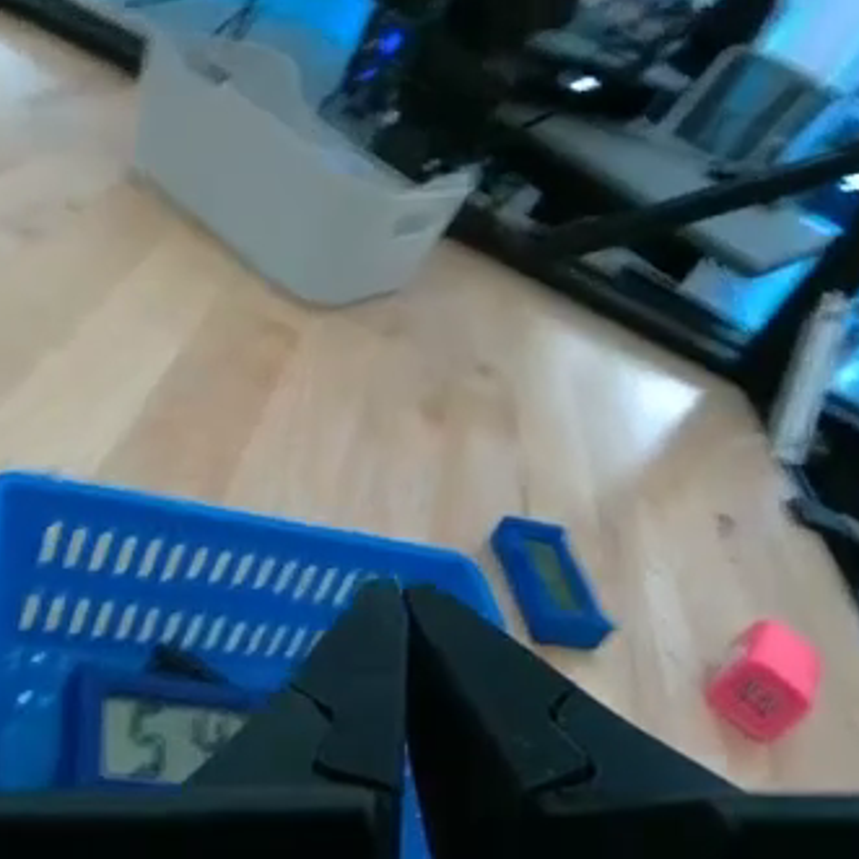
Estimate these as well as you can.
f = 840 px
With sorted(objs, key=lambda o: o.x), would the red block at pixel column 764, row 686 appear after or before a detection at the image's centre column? after
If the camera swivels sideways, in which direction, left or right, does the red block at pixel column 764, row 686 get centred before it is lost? right
